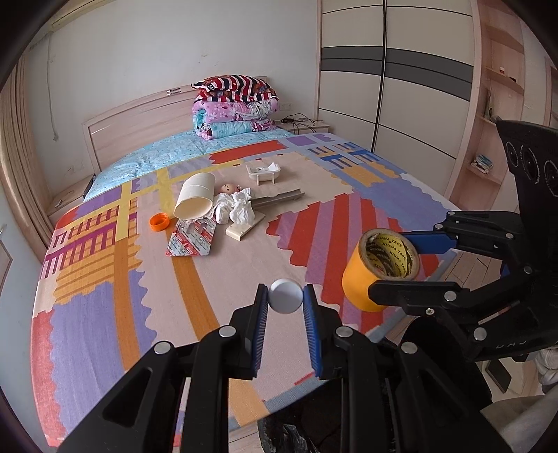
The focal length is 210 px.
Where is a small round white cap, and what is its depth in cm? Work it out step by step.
Location: (285, 295)
Edge pixels: (285, 278), (285, 314)
Size in pixels = 314 - 278 = 36 px
Physical size: about 2.1 cm
Distance from the camera = focal length * physical size / size in pixels = 210 * 2.1 / 36 = 12.2 cm
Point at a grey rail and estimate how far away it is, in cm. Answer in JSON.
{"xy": [279, 199], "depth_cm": 30.3}
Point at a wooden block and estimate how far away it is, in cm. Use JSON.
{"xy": [244, 228], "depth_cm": 26.6}
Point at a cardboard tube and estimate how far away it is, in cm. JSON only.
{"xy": [195, 202], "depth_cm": 25.9}
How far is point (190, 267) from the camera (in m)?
0.227
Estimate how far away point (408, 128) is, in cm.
141.5
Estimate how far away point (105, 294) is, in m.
0.186
